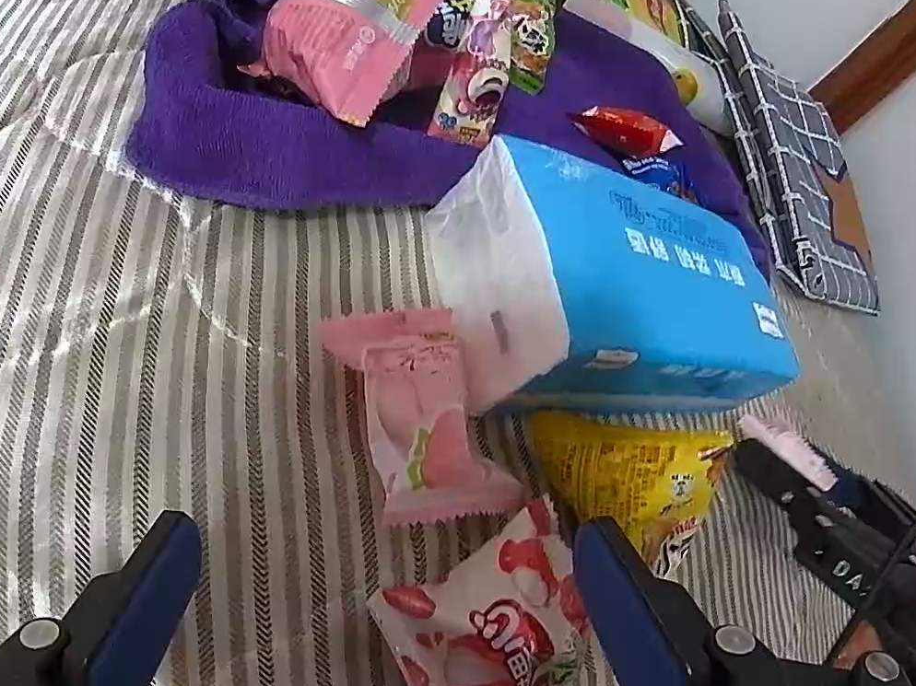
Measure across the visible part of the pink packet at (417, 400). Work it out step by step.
Real size: about 6.6 cm
Edges: (388, 313), (456, 517)
Size in the image = sqrt((456 - 388)^2 + (517 - 313)^2) = 215 px
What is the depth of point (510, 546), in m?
0.15
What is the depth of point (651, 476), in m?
0.16
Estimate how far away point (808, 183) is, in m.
0.43
